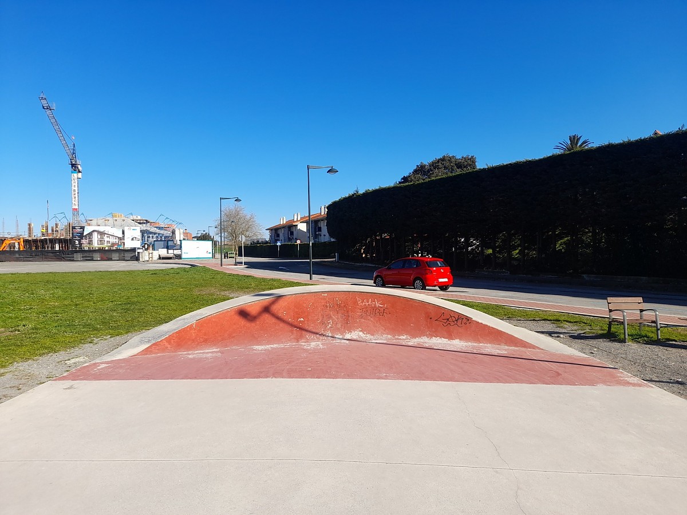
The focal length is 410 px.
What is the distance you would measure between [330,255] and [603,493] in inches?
2169

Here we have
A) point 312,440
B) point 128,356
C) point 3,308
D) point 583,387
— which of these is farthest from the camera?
point 3,308

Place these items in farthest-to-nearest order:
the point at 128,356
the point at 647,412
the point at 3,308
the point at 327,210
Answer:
the point at 327,210
the point at 3,308
the point at 128,356
the point at 647,412

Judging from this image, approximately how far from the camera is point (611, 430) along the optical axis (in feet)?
12.9

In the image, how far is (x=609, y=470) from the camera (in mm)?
3191

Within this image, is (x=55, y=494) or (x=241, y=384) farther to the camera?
(x=241, y=384)

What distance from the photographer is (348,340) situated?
824cm

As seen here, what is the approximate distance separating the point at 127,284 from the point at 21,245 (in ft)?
235

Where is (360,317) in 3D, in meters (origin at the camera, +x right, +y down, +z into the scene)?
(0.39, 1.37, 9.26)

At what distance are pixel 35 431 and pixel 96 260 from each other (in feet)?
192

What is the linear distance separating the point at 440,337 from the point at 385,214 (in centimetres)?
2706

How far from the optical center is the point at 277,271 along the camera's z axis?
3447cm

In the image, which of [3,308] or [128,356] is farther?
[3,308]

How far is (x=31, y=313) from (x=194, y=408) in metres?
10.3

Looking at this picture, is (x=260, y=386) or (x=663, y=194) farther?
(x=663, y=194)

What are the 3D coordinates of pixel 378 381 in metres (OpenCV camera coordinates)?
(0.46, 1.64, 5.35)

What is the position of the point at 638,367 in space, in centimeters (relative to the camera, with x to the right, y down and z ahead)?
(464, 172, 637)

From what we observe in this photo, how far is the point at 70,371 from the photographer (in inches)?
240

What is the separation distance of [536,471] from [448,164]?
184 feet

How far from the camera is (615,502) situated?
2.77m

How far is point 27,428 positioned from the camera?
3939 millimetres

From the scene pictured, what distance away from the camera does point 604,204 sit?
69.2 ft

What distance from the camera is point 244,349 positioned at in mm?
7500
